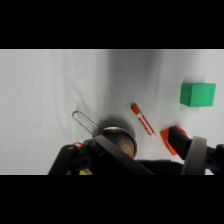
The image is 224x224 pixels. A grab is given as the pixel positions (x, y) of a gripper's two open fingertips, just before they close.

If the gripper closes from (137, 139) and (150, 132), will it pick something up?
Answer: No

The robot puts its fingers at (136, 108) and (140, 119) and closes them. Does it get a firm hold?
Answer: No

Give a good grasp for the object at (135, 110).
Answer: [[137, 124], [149, 117]]

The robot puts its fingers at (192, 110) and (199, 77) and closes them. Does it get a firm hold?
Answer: Yes

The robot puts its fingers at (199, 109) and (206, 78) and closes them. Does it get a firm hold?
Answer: Yes

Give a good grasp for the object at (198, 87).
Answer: [[192, 78], [196, 109]]

